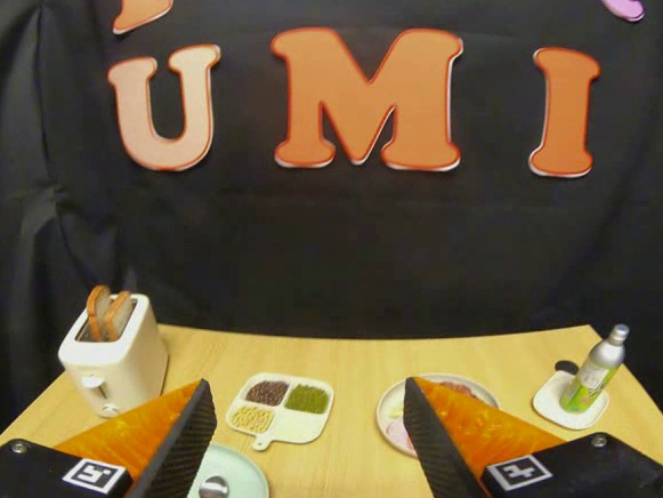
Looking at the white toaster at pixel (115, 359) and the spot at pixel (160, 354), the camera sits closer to the white toaster at pixel (115, 359).
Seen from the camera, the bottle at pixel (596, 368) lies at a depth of 0.439 meters.
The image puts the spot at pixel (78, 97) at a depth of 0.720 meters.
